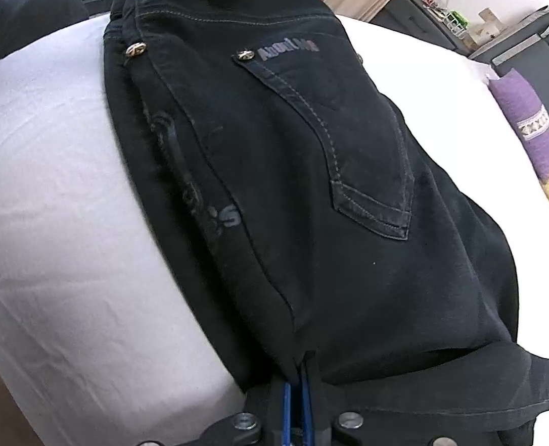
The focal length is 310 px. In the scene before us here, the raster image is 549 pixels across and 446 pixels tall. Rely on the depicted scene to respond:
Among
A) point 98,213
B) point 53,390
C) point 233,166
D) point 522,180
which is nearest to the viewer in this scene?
point 53,390

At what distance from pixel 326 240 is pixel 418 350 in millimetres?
77

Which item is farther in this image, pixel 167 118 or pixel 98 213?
pixel 167 118

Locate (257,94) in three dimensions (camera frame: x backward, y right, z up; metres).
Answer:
(-0.169, -0.010, 0.075)

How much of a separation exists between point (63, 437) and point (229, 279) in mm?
95

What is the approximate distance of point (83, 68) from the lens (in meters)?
0.130

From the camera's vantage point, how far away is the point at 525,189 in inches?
21.82

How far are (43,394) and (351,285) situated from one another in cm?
14.3

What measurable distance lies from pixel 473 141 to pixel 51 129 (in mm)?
501

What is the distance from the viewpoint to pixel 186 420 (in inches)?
3.74

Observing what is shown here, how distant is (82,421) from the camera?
77 mm

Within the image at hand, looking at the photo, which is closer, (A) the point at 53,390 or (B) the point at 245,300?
(A) the point at 53,390

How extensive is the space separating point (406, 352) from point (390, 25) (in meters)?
1.799

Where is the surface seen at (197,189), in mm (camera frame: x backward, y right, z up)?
(-135, -34, 16)

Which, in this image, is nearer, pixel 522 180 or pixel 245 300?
pixel 245 300

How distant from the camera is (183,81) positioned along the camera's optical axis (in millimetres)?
155

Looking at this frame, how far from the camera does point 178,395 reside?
98 mm

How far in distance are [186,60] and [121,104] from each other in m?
0.050

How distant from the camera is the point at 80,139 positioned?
117mm

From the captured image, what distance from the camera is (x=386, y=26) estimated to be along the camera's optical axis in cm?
139.1

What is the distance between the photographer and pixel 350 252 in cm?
15.2

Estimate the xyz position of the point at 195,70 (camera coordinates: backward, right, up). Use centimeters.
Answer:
(-16.4, -4.6, 9.1)

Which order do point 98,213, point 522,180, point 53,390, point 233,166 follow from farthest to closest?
1. point 522,180
2. point 233,166
3. point 98,213
4. point 53,390
